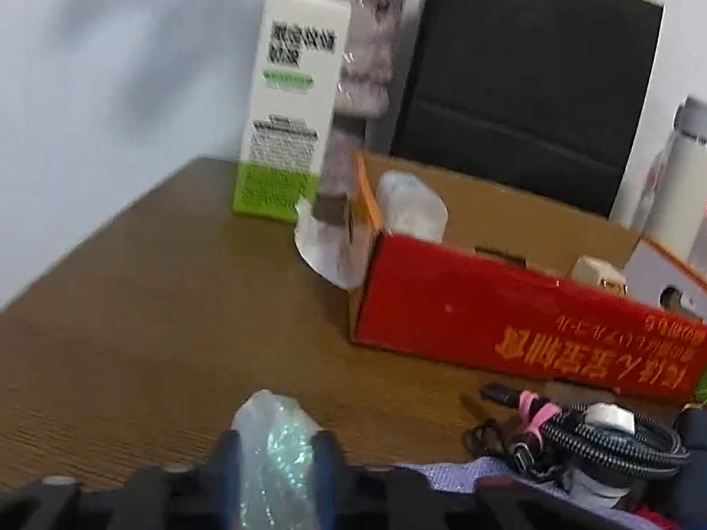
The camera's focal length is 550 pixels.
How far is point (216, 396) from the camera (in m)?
0.252
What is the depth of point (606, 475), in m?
0.206
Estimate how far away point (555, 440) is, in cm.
21.3
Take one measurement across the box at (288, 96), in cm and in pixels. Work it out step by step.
Real size ≈ 6.9 cm
Edge pixels: (251, 90), (333, 104)
Apparent size = √((333 - 251)² + (104 - 90)²) = 83 px
